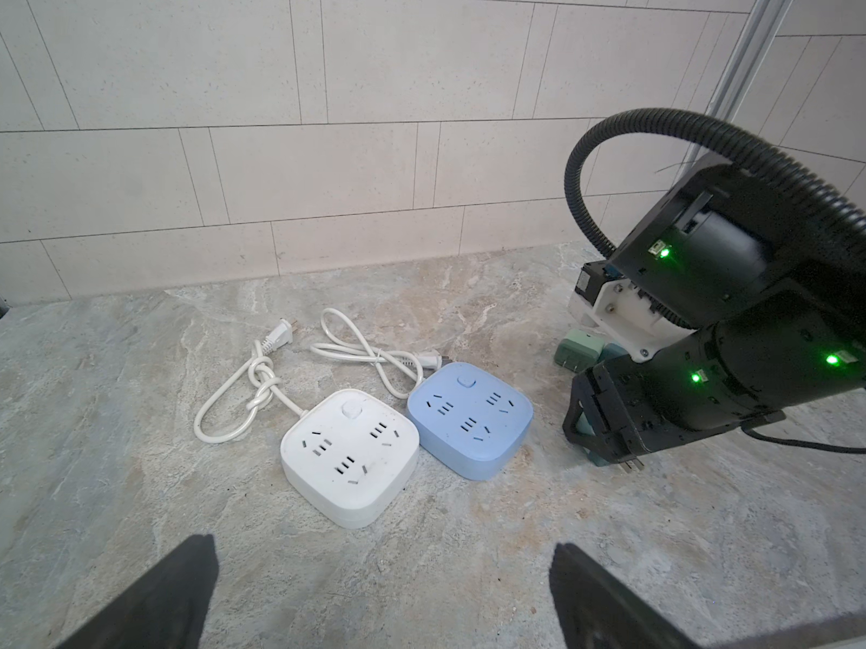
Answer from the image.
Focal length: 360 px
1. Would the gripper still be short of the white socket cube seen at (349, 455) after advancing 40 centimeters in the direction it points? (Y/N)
N
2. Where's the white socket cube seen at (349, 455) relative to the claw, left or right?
left
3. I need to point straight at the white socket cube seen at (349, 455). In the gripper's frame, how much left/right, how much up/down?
left by 2.5 centimeters, then down by 11.7 centimeters
